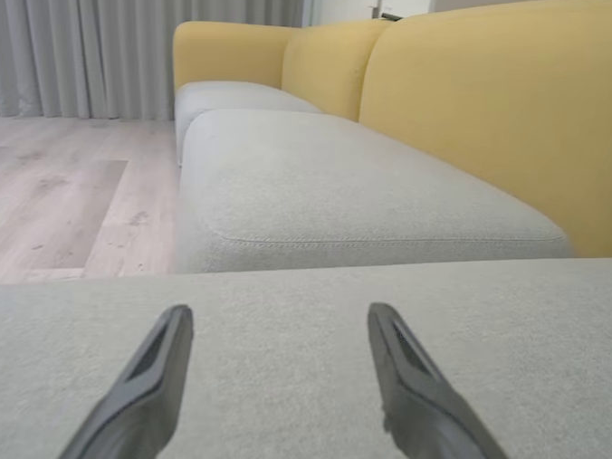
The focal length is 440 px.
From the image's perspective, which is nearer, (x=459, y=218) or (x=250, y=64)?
(x=459, y=218)

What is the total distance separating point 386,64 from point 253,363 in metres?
1.374

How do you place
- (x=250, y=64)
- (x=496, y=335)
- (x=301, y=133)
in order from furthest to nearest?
(x=250, y=64)
(x=301, y=133)
(x=496, y=335)

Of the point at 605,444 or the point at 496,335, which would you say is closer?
the point at 605,444

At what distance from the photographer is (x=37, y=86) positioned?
3.135m

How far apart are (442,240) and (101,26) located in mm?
3320

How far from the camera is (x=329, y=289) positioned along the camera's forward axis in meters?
0.332

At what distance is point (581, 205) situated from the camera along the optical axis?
73.2 cm

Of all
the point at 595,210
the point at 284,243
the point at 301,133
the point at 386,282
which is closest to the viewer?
the point at 386,282

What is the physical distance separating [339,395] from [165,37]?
3535mm

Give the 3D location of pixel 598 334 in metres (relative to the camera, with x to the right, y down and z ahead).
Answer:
(0.192, 0.069, 0.293)

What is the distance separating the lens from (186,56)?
8.631ft

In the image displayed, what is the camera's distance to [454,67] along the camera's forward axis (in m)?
1.090

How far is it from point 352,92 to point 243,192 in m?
1.146

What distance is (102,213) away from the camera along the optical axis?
1.505 metres

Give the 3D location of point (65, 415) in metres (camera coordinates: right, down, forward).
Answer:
(-0.108, 0.084, 0.183)

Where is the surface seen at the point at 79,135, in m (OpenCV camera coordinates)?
(-1.377, -0.573, 2.676)

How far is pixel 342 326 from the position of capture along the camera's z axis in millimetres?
277

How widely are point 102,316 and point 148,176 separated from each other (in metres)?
1.799

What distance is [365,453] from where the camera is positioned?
7.10 inches

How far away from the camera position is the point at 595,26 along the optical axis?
75.2 centimetres

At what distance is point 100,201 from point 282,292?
1492 mm
